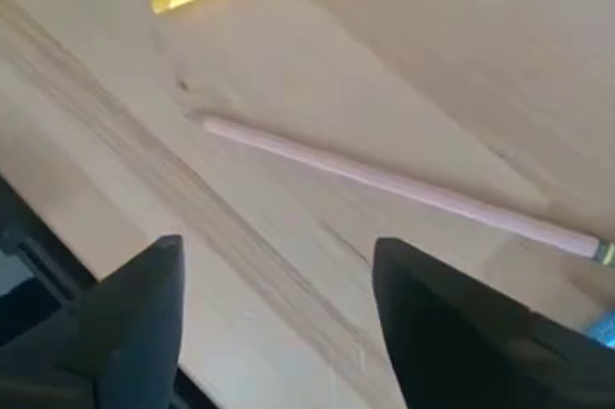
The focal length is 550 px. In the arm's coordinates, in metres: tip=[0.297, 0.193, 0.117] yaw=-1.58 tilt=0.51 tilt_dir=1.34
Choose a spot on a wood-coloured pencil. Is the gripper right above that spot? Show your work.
Wood-coloured pencil: pixel (418, 195)
Where the gripper would land: (407, 142)
Error right in the picture ≈ 0.005 m
Error up in the picture ≈ -0.020 m
Picture right, in the arm's axes = (cos(yaw), sin(yaw)) = (cos(-1.58), sin(-1.58)) = (-0.009, -1.000)
Picture up, in the arm's axes = (-sin(yaw), cos(yaw)) = (1.000, -0.009)
Move = error right × picture right + error up × picture up = 0.005 × (-0.009, -1.000) + (-0.020) × (1.000, -0.009) = (-0.020, -0.005) m
Target = tip + move = (0.297, 0.193) + (-0.020, -0.005) = (0.277, 0.188) m
Distance to move = √((-0.020)² + (-0.005)²) = 0.021 m
Lined up (within 0.02 m)? 0.021 ≥ 0.02, so no
